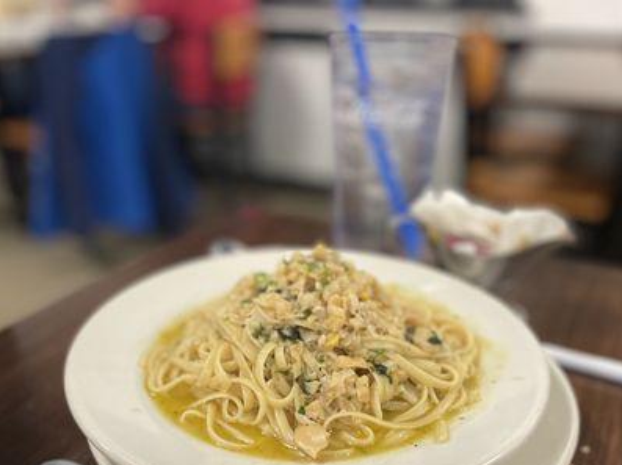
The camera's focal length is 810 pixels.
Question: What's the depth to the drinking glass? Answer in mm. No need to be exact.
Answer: ~646 millimeters

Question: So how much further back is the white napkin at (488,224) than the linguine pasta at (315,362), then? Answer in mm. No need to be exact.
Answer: ~112 millimeters

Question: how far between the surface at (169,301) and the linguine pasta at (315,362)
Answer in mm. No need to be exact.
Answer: ~132 millimeters

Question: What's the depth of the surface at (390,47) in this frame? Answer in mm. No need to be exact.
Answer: ~626 millimeters

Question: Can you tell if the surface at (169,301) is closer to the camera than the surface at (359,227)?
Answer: yes

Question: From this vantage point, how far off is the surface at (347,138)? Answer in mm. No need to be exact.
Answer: ~660 millimeters

